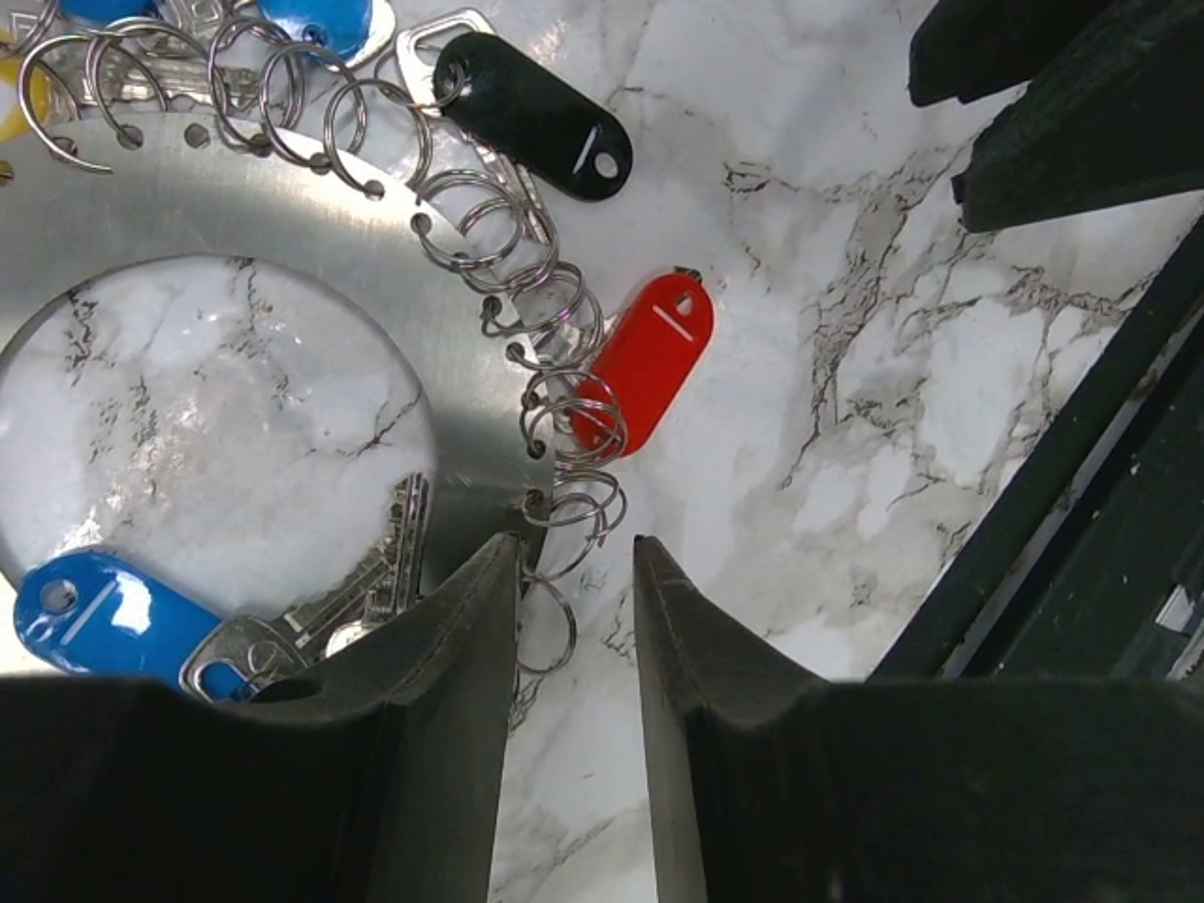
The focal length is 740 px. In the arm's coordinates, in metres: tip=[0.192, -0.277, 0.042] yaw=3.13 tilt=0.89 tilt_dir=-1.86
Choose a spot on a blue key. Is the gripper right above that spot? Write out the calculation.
Blue key: at (89, 612)
Spot straight below the gripper: (543, 535)
Gap right in the image ≈ -0.092 m
Gap up in the image ≈ -0.010 m
Image right, in the arm's axes = (cos(yaw), sin(yaw)) = (cos(3.13), sin(3.13)) = (-1.000, 0.012)
Image up, in the arm's axes = (-sin(yaw), cos(yaw)) = (-0.012, -1.000)
Move = gap right × image right + gap up × image up = -0.092 × (-1.000, 0.012) + (-0.010) × (-0.012, -1.000) = (0.092, 0.009) m
Target = tip + move = (0.192, -0.277) + (0.092, 0.009) = (0.284, -0.268) m
Distance to move = √(0.092² + 0.009²) = 0.092 m
Lined up (within 0.02 m)? 0.092 ≥ 0.02, so no
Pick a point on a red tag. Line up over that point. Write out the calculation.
Red tag: at (653, 348)
Spot straight below the gripper: (543, 535)
Gap right in the image ≈ 0.026 m
Gap up in the image ≈ 0.044 m
Image right, in the arm's axes = (cos(yaw), sin(yaw)) = (cos(3.13), sin(3.13)) = (-1.000, 0.012)
Image up, in the arm's axes = (-sin(yaw), cos(yaw)) = (-0.012, -1.000)
Move = gap right × image right + gap up × image up = 0.026 × (-1.000, 0.012) + 0.044 × (-0.012, -1.000) = (-0.027, -0.044) m
Target = tip + move = (0.192, -0.277) + (-0.027, -0.044) = (0.165, -0.321) m
Distance to move = √((-0.027)² + (-0.044)²) = 0.052 m
Lined up before moving (within 0.02 m)? 0.052 ≥ 0.02, so no
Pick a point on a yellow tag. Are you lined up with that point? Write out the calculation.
Yellow tag: at (44, 98)
Spot straight below the gripper: (543, 535)
Gap right in the image ≈ -0.097 m
Gap up in the image ≈ 0.087 m
Image right, in the arm's axes = (cos(yaw), sin(yaw)) = (cos(3.13), sin(3.13)) = (-1.000, 0.012)
Image up, in the arm's axes = (-sin(yaw), cos(yaw)) = (-0.012, -1.000)
Move = gap right × image right + gap up × image up = -0.097 × (-1.000, 0.012) + 0.087 × (-0.012, -1.000) = (0.096, -0.088) m
Target = tip + move = (0.192, -0.277) + (0.096, -0.088) = (0.288, -0.365) m
Distance to move = √(0.096² + (-0.088)²) = 0.130 m
Lined up (within 0.02 m)? 0.130 ≥ 0.02, so no
